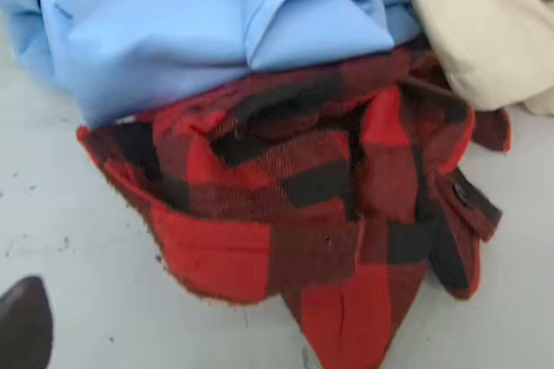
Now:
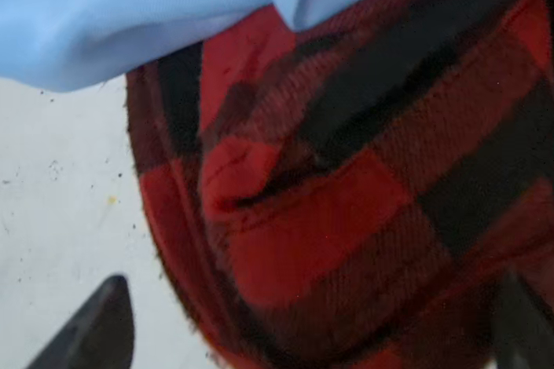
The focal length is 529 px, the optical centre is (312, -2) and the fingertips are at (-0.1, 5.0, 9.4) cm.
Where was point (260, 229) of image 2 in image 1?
[205, 148]
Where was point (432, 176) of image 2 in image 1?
[287, 174]
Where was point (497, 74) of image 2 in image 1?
[322, 147]
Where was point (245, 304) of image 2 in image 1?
[188, 187]
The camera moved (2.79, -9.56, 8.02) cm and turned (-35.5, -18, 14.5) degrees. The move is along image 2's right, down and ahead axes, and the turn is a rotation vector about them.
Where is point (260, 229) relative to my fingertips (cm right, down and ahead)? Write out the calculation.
Match in image 1: (205, 148)
Lens distortion: small
Without the rotation = (205, 148) rotated by (35.5, 18, -14.5) degrees = (374, -190)
Disparity in y = -190 − 229 = -419 px
Pixels from centre = -190 − (-2) = -188 px
Depth = (focal length × move down − pixels from centre × move ahead) ÷ disparity = (529 × (-9.56) − (-188) × 8.02) ÷ (-419) = (-5057.24 − (-1507.76)) ÷ (-419) = -3549.48 ÷ (-419) = 8.5 cm
Right of the camera ≈ -0.8 cm
Down from the camera ≈ 3.5 cm
From the fingertips = (right, down, depth) − fingertips = (-0.8, 3.5, 8.5) − (-0.1, 5.0, 9.4) = (-0.7, -1.5, -0.9) cm
Between the fingers? no
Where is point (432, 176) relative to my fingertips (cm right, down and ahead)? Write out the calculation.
Match in image 1: (287, 174)
Lens distortion: small
Without the rotation = (287, 174) rotated by (35.5, 18, -14.5) degrees = (464, -186)
Disparity in y = -186 − 176 = -362 px
Pixels from centre = -186 − (-2) = -184 px
Depth = (focal length × move down − pixels from centre × move ahead) ÷ disparity = (529 × (-9.56) − (-184) × 8.02) ÷ (-362) = (-5057.24 − (-1475.68)) ÷ (-362) = -3581.56 ÷ (-362) = 9.9 cm
Right of the camera ≈ 2.3 cm
Down from the camera ≈ 3.1 cm
From the fingertips = (right, down, depth) − fingertips = (2.3, 3.1, 9.9) − (-0.1, 5.0, 9.4) = (2.4, -1.9, 0.5) cm
Between the fingers? maybe
